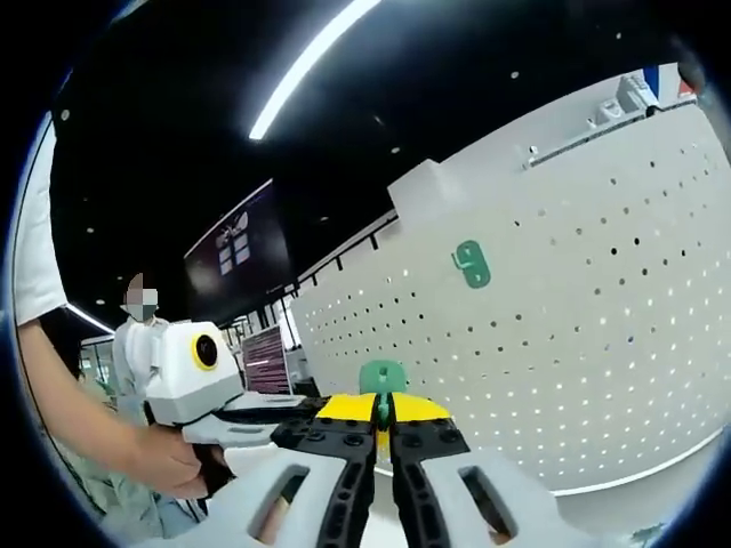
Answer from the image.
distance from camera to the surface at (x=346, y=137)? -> 217cm.
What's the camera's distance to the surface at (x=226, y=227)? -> 68cm.
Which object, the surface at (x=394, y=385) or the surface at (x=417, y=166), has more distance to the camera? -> The surface at (x=417, y=166).
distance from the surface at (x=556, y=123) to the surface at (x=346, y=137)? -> 230cm.
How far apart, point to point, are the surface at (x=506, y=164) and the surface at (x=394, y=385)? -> 280cm.
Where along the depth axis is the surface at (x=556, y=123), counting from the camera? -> 162cm.
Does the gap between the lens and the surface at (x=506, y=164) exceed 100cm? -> Yes.
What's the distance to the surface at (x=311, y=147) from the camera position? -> 218cm.
